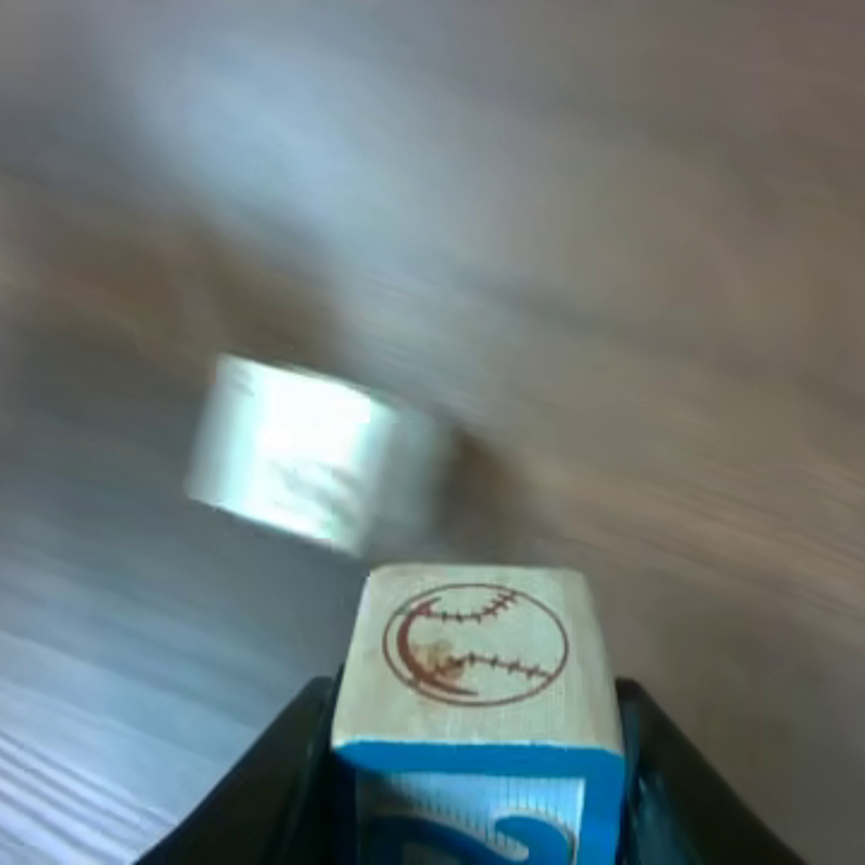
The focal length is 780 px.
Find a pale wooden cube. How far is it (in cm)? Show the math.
Position in the image: (476, 741)
Opposite edges: (335, 714), (616, 714)
Apparent size = 616 - 335 = 281 px
Real size ≈ 2.9 cm
Distance from the camera = focal length · real size / apparent size = 780 · 2.9 / 281 = 8.0 cm
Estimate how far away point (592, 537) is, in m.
0.200
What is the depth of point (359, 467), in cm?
15.5
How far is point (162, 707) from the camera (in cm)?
21.9
